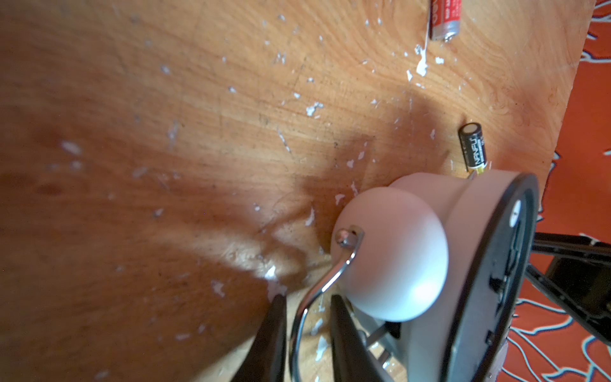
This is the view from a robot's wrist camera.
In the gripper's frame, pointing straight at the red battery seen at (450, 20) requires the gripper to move up.
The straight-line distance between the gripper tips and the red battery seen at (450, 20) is 15.6 cm.
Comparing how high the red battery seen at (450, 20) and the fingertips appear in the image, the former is higher.
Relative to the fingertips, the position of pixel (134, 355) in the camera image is lower.
